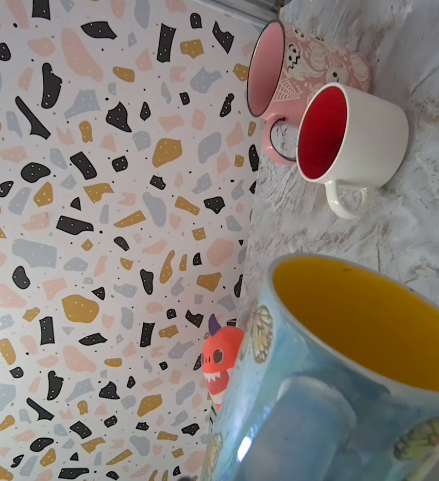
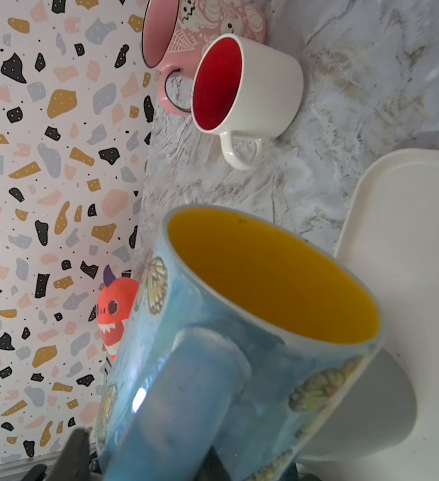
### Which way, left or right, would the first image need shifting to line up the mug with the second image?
Left

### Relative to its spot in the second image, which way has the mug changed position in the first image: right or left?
Right

